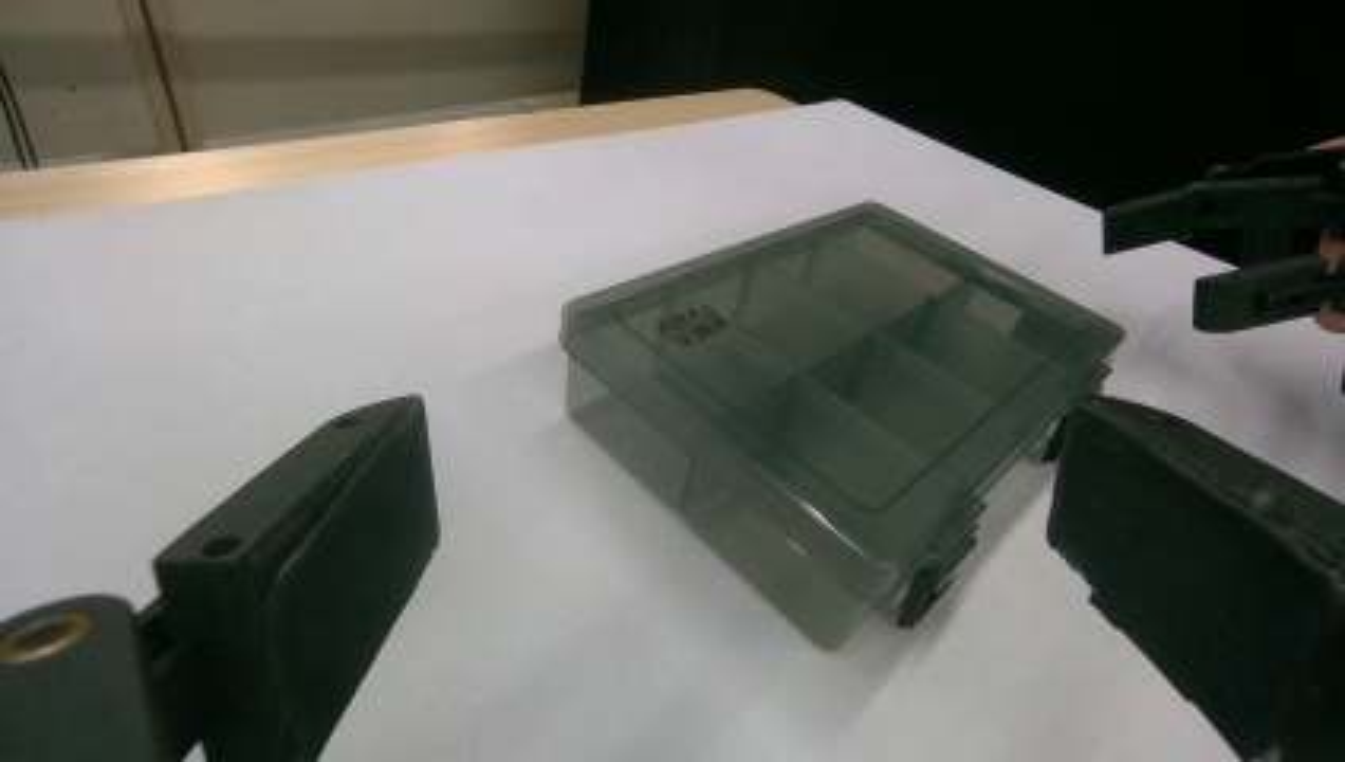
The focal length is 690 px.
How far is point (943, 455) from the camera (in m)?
0.204
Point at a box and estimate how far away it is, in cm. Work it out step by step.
Location: (823, 376)
Endpoints: (680, 266), (982, 497)
Size in the image = √((982 - 680)² + (497 - 266)²) = 380 px
Actual size ≈ 13.4 cm
Depth = focal length × actual size / size in the image = 690 × 13.4 / 380 = 24.3 cm
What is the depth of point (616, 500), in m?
0.228
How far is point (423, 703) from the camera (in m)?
0.167
